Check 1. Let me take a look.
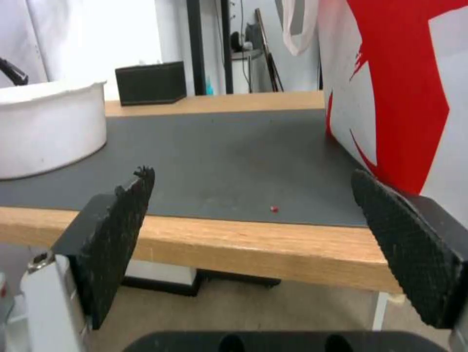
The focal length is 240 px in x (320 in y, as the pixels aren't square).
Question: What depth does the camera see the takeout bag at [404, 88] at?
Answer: 18.8 centimeters

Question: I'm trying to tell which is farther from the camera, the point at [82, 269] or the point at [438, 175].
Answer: the point at [438, 175]

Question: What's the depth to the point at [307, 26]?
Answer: 24.5 centimeters

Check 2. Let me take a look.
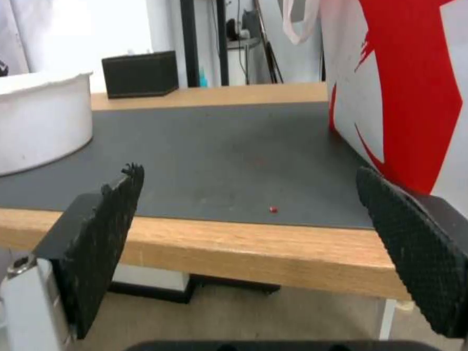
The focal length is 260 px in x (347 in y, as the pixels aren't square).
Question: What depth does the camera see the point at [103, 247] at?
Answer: 9.2 centimeters

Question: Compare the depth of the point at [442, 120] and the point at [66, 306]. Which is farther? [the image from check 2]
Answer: the point at [442, 120]

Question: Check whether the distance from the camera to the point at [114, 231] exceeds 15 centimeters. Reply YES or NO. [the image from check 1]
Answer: NO

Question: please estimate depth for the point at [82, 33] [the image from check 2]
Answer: 90.5 centimeters

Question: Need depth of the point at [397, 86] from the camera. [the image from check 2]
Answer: 20.1 centimeters

